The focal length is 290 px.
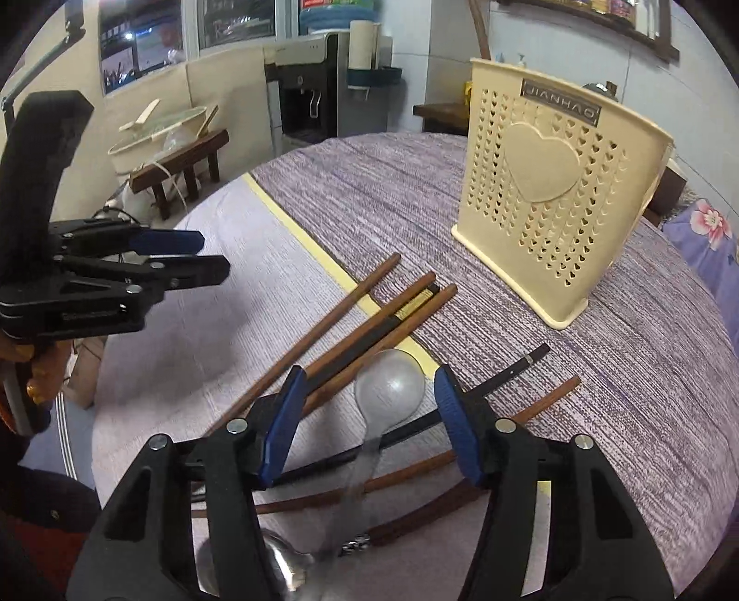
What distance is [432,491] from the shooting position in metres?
0.111

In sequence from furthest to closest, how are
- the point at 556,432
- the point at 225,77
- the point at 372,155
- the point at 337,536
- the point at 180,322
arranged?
the point at 225,77 → the point at 372,155 → the point at 180,322 → the point at 556,432 → the point at 337,536

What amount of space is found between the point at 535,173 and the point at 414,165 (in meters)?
0.239

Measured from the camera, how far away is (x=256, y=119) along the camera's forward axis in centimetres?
87.5

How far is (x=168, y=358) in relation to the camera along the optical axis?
0.156 m

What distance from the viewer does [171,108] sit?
0.608 m

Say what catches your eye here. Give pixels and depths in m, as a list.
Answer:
- spoon [390, 386]: 0.151 m

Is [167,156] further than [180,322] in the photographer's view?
Yes

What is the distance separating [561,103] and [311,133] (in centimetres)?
98.7

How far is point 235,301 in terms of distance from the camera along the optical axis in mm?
191

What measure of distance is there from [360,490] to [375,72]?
3.066ft

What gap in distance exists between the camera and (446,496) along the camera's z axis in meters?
0.106

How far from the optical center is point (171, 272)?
116 mm

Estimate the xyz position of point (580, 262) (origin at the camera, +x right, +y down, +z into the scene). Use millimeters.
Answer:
(130, -22, 139)

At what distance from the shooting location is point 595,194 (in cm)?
11.1

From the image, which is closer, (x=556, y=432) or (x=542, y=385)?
(x=556, y=432)

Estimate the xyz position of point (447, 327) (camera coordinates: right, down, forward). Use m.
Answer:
(0.050, 0.019, 0.177)

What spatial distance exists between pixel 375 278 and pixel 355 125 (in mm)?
872
